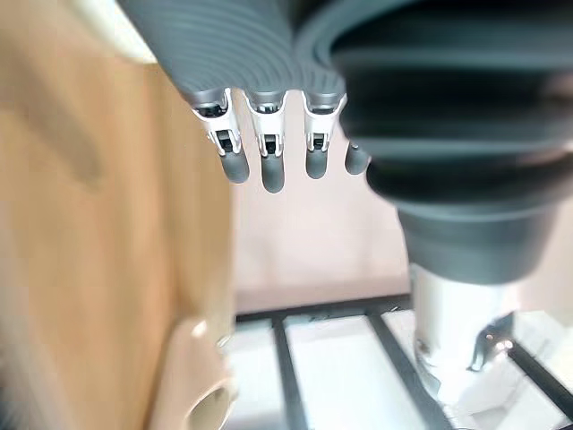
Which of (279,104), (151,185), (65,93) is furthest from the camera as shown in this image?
(151,185)

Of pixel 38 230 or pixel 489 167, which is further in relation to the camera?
pixel 38 230

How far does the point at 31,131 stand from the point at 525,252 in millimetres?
152

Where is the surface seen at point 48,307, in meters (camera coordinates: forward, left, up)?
(0.108, 0.097, -0.034)

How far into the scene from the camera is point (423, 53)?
0.130 ft

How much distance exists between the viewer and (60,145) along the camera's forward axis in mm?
125

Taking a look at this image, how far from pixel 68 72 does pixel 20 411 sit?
0.137m

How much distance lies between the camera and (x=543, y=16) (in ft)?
0.112

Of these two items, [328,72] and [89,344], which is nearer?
[328,72]

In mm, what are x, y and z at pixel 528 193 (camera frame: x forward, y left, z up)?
(42, -37, 5)

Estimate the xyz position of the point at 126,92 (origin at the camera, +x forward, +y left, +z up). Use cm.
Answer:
(17.2, 10.6, 8.2)

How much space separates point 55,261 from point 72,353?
4.6 centimetres

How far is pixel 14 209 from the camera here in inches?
3.58

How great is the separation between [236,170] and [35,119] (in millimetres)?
81

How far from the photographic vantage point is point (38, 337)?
0.102 metres

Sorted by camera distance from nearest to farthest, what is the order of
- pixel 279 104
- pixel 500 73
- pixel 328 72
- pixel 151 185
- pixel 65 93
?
pixel 500 73 → pixel 328 72 → pixel 279 104 → pixel 65 93 → pixel 151 185

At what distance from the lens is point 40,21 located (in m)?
0.094

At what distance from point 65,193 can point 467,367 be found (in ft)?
0.531

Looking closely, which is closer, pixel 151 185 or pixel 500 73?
pixel 500 73

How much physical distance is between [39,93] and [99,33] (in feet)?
0.189

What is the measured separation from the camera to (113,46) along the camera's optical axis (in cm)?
15.2

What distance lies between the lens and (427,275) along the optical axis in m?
0.062

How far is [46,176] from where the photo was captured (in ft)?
0.358
